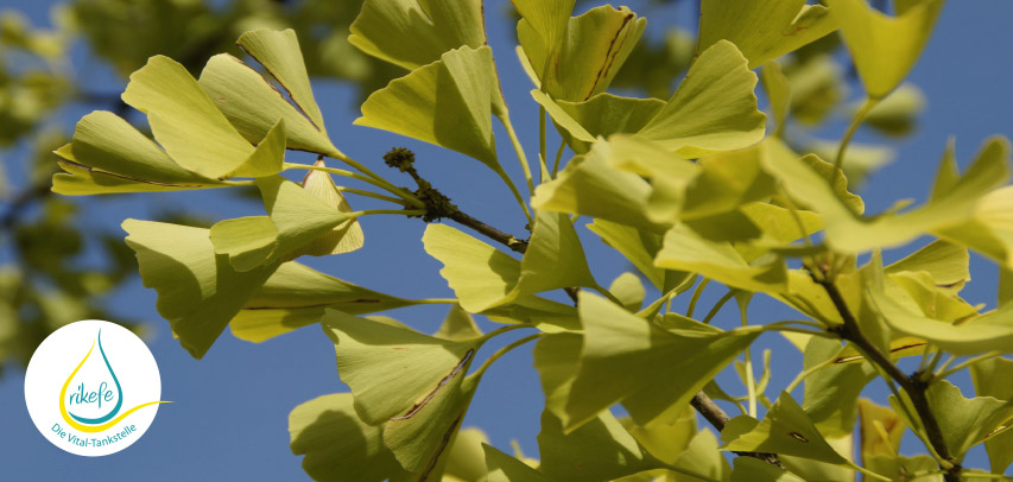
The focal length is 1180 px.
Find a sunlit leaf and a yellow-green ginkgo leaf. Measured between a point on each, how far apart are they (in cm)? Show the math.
Sunlit leaf: at (638, 360), depth ≈ 31.7 cm
Yellow-green ginkgo leaf: at (890, 222), depth ≈ 28.4 cm
Difference across the image ≈ 6.7 cm
Depth difference = 31.7 - 28.4 = 3.3 cm
Straight-line distance = √(difference across the image² + depth difference²) = √(6.7² + 3.3²) = 7.5 cm
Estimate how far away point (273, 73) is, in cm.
42.4
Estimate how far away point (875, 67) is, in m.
0.308
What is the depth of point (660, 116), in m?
0.384
